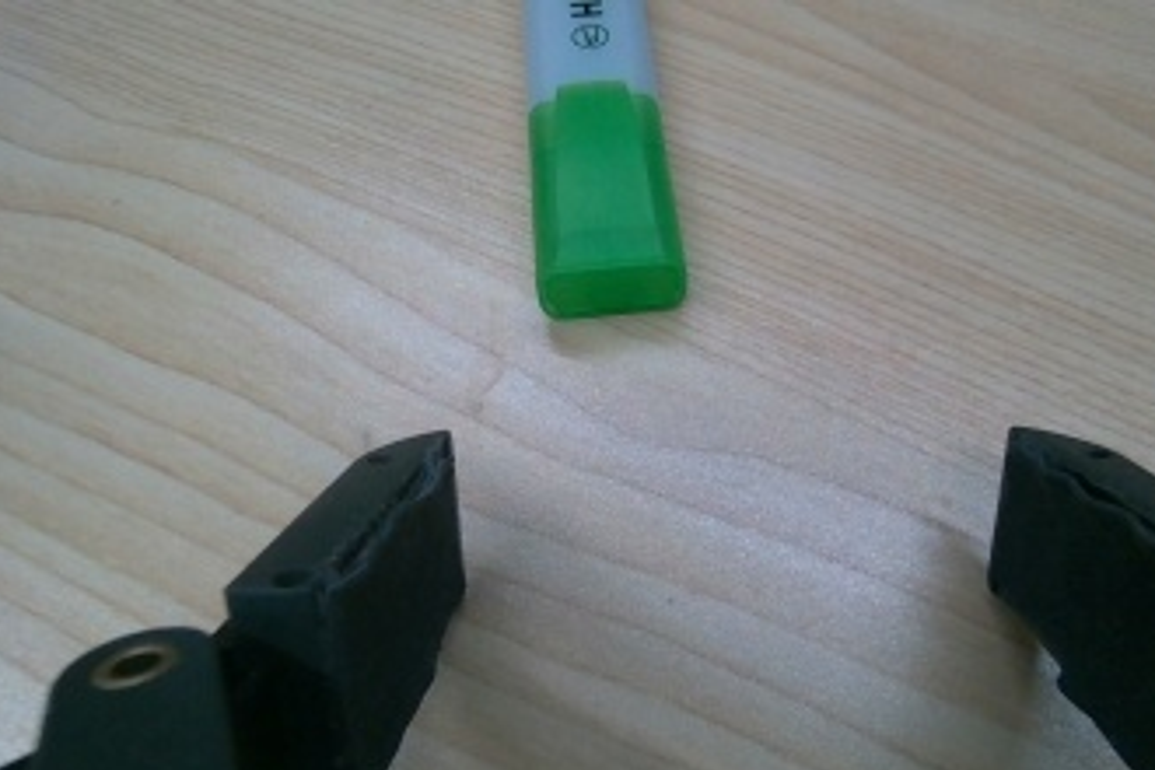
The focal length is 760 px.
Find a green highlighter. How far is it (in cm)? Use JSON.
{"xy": [607, 236], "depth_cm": 12.1}
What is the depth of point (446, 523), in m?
0.084
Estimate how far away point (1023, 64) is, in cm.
16.3
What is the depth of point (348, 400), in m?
0.122
